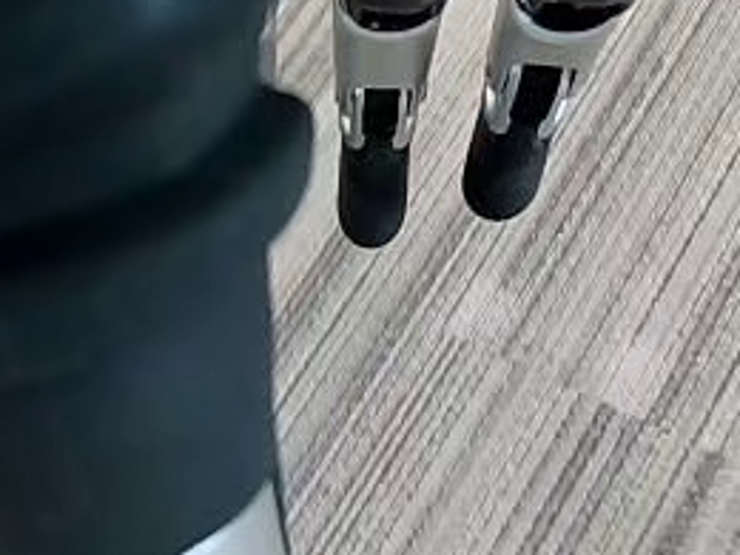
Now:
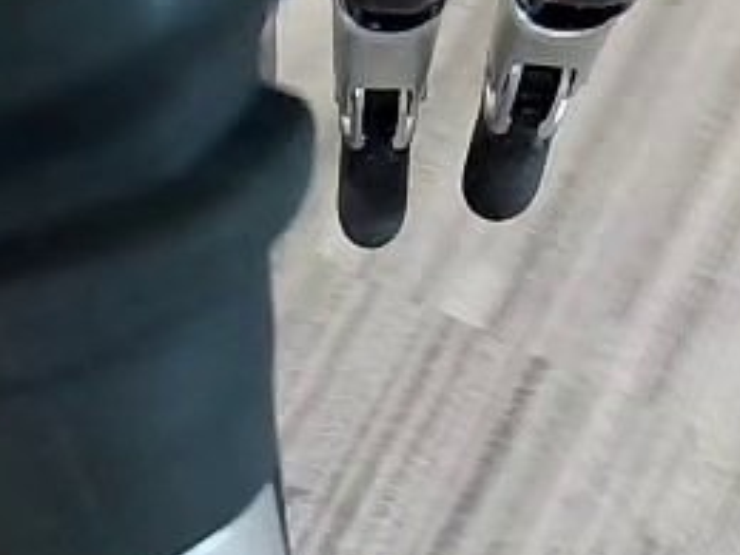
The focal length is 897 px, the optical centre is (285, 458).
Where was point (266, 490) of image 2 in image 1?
on the gripper
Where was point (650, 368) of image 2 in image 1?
out of view
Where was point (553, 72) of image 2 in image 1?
on the gripper
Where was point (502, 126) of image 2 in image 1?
on the gripper
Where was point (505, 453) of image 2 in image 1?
out of view
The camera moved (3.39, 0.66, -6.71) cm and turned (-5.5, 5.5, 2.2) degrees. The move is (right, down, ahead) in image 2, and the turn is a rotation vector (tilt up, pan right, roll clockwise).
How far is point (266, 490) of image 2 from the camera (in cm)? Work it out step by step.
In image 1: it moves with the camera, so can't triangulate
Depth ≈ 7.9 cm
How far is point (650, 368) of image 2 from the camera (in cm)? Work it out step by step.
In image 1: out of view, so can't triangulate
Depth ≈ 70.3 cm
